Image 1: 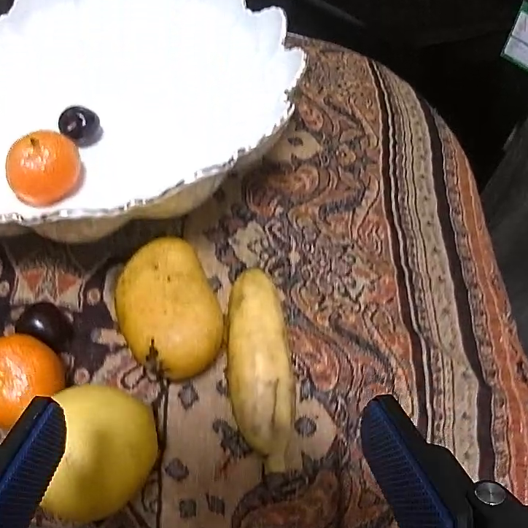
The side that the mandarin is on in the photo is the left.
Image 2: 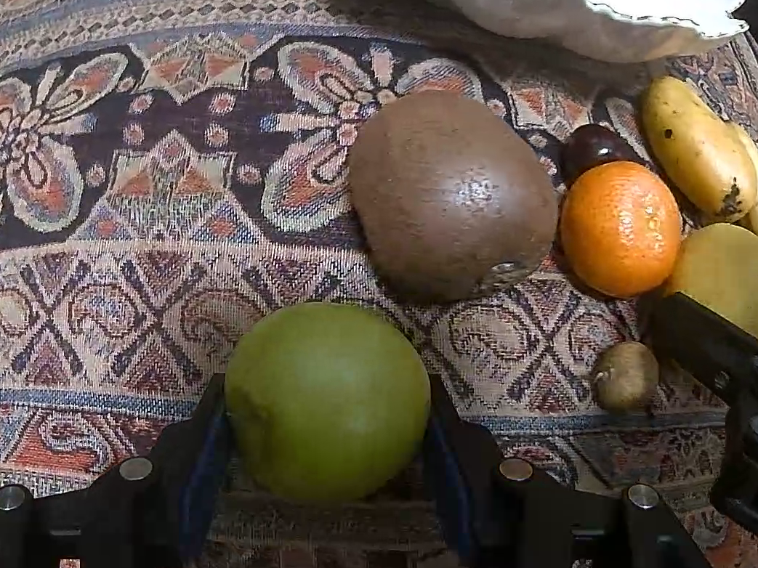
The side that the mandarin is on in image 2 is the right.
